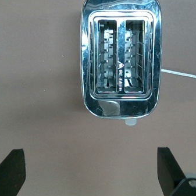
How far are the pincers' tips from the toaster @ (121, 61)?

27.7 centimetres.

